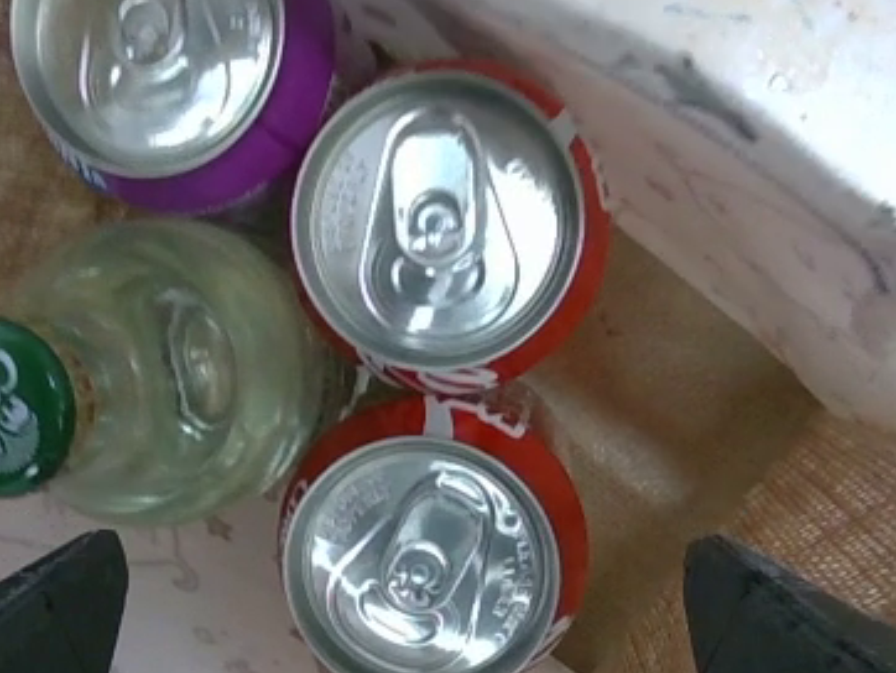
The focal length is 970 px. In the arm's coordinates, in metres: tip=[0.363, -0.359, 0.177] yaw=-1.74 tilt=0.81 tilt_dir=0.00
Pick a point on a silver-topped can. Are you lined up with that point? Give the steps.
Silver-topped can: at (431, 520)
Going straight down, the gripper lands at: (441, 524)
Offset right in the picture ≈ -0.001 m
Offset up in the picture ≈ 0.001 m
Picture right, in the arm's axes = (cos(yaw), sin(yaw)) = (cos(-1.74), sin(-1.74)) = (-0.168, -0.986)
Picture up, in the arm's axes = (-sin(yaw), cos(yaw)) = (0.986, -0.168)
Move = offset right × picture right + offset up × picture up = -0.001 × (-0.168, -0.986) + 0.001 × (0.986, -0.168) = (0.001, 0.001) m
Target = tip + move = (0.363, -0.359) + (0.001, 0.001) = (0.364, -0.358) m
Length of the move = √(0.001² + 0.001²) = 0.001 m
Lined up (within 0.02 m)? 0.001 < 0.02, so yes
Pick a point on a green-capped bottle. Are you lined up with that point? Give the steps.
Green-capped bottle: at (157, 379)
Going straight down, the gripper lands at: (441, 524)
Offset right in the picture ≈ -0.045 m
Offset up in the picture ≈ 0.029 m
Picture right, in the arm's axes = (cos(yaw), sin(yaw)) = (cos(-1.74), sin(-1.74)) = (-0.168, -0.986)
Picture up, in the arm's axes = (-sin(yaw), cos(yaw)) = (0.986, -0.168)
Move = offset right × picture right + offset up × picture up = -0.045 × (-0.168, -0.986) + 0.029 × (0.986, -0.168) = (0.036, 0.039) m
Target = tip + move = (0.363, -0.359) + (0.036, 0.039) = (0.399, -0.320) m
Length of the move = √(0.036² + 0.039²) = 0.053 m
Lined up (within 0.02 m)? 0.053 ≥ 0.02, so no
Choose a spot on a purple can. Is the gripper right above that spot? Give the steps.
Purple can: at (174, 40)
Going straight down, the gripper lands at: (441, 524)
Offset right in the picture ≈ -0.048 m
Offset up in the picture ≈ 0.091 m
Picture right, in the arm's axes = (cos(yaw), sin(yaw)) = (cos(-1.74), sin(-1.74)) = (-0.168, -0.986)
Picture up, in the arm's axes = (-sin(yaw), cos(yaw)) = (0.986, -0.168)
Move = offset right × picture right + offset up × picture up = -0.048 × (-0.168, -0.986) + 0.091 × (0.986, -0.168) = (0.098, 0.032) m
Target = tip + move = (0.363, -0.359) + (0.098, 0.032) = (0.461, -0.327) m
Length of the move = √(0.098² + 0.032²) = 0.103 m
Lined up (within 0.02 m)? 0.103 ≥ 0.02, so no
